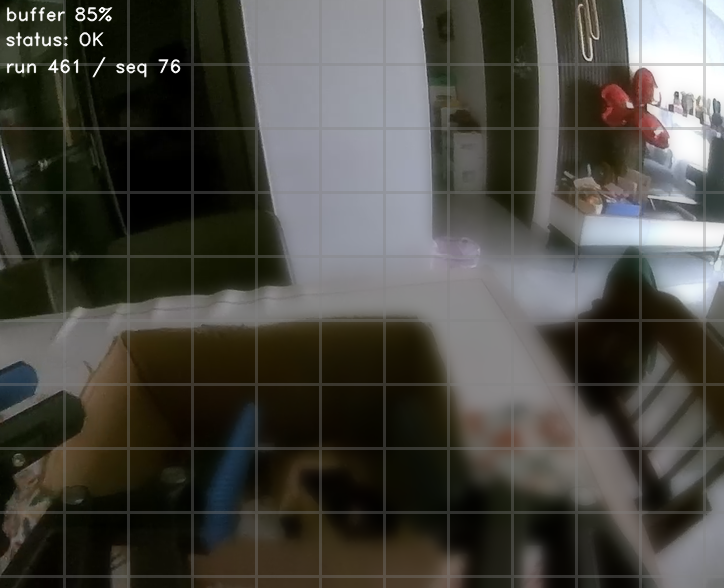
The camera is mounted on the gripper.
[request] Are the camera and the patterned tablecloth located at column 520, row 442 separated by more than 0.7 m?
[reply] no
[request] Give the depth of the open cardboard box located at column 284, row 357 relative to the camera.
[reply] 0.25 m
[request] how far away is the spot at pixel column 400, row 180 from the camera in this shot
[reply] 1.29 m
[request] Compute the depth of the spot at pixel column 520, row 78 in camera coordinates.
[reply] 2.24 m
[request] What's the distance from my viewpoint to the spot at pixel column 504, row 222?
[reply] 2.73 m
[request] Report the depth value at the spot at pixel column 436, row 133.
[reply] 3.39 m
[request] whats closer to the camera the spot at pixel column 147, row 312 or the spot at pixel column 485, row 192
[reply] the spot at pixel column 147, row 312
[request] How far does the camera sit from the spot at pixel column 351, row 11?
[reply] 0.94 m
